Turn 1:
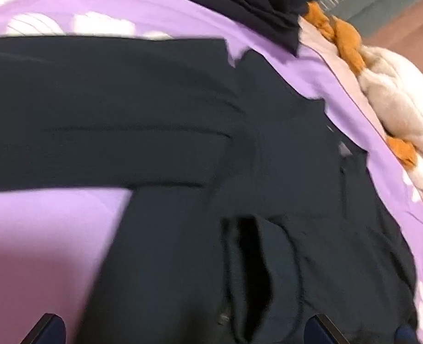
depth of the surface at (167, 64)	25.9 centimetres
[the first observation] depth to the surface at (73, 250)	15.1 centimetres
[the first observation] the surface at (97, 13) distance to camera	27.1 centimetres
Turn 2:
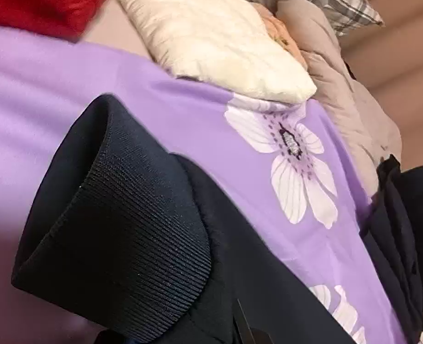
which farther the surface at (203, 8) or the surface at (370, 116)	the surface at (370, 116)
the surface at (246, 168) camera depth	24.4 centimetres
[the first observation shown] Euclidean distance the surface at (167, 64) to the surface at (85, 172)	14.2 centimetres
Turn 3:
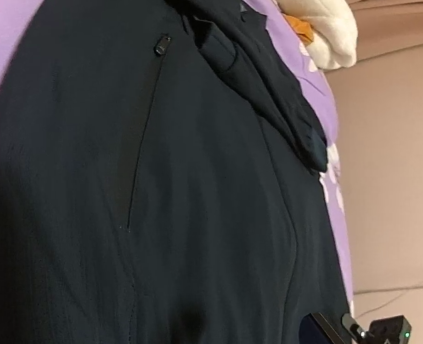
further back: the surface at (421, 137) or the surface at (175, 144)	the surface at (421, 137)
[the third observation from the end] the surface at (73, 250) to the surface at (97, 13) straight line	26.6 centimetres
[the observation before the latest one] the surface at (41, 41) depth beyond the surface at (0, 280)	6.2 centimetres
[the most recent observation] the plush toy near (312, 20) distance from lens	72.6 centimetres
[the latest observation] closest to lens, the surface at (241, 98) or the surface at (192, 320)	the surface at (192, 320)
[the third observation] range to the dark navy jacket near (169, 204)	14.7 centimetres
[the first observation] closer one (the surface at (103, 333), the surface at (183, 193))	the surface at (103, 333)
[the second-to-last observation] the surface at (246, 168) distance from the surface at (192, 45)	11.8 centimetres
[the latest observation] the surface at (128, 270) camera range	11.1 centimetres
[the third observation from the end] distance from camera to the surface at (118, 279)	15.2 centimetres
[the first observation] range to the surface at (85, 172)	17.1 centimetres
